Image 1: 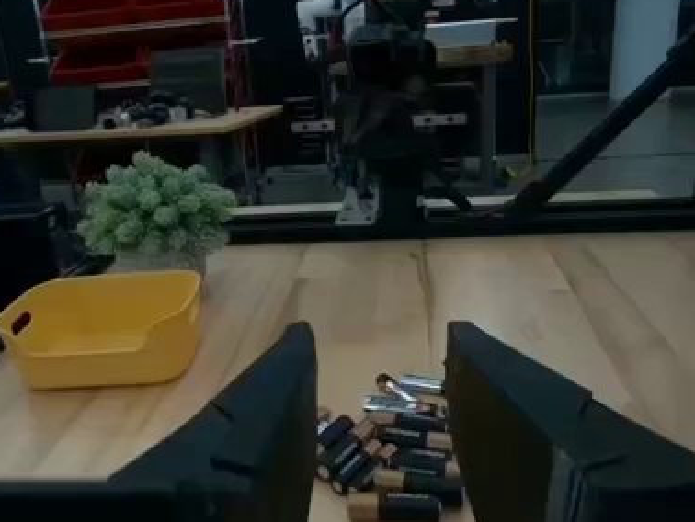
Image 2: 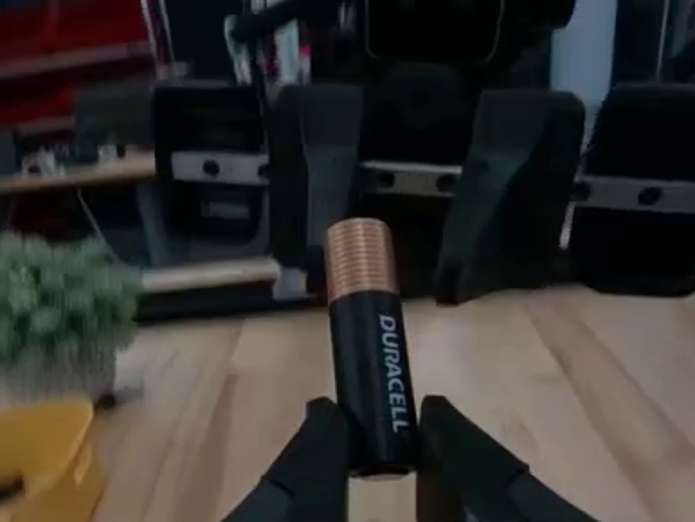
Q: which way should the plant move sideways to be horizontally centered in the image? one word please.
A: right
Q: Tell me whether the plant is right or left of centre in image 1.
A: left
